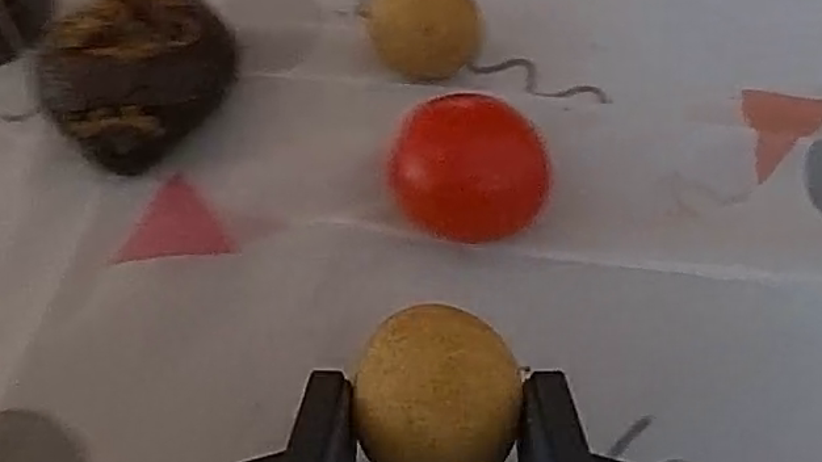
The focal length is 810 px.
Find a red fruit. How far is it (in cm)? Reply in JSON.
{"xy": [469, 172], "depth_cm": 14.7}
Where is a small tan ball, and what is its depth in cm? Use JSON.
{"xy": [440, 386], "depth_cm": 10.8}
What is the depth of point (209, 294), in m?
0.153
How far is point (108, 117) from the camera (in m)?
0.159
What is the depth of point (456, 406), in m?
0.107
